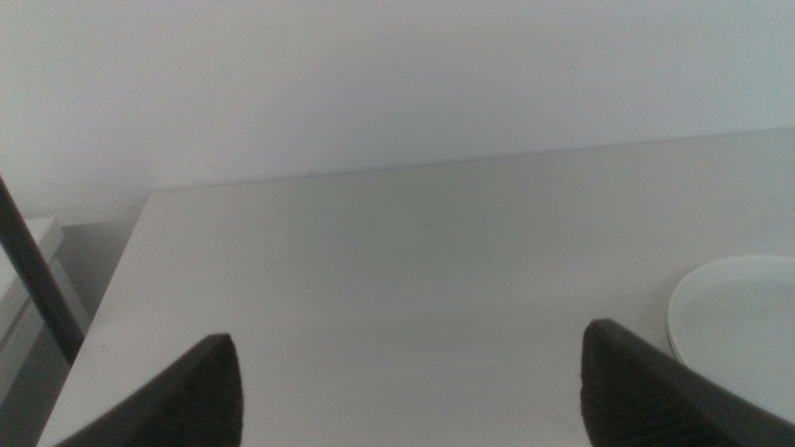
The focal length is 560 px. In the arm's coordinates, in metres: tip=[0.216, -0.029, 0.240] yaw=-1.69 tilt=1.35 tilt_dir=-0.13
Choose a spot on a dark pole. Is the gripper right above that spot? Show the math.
Dark pole: pixel (18, 241)
Where the gripper would land: below the picture
Error right in the picture ≈ -0.262 m
Error up in the picture ≈ 0.235 m
Picture right, in the arm's axes = (cos(yaw), sin(yaw)) = (cos(-1.69), sin(-1.69)) = (-0.119, -0.993)
Picture up, in the arm's axes = (-sin(yaw), cos(yaw)) = (0.993, -0.119)
Move = error right · picture right + error up · picture up = -0.262 · (-0.119, -0.993) + 0.235 · (0.993, -0.119) = (0.265, 0.232) m
New position = tip + move = (0.216, -0.029) + (0.265, 0.232) = (0.481, 0.203) m
Distance to move = √(0.265² + 0.232²) = 0.352 m
Lined up (within 0.02 m)? 0.352 ≥ 0.02, so no
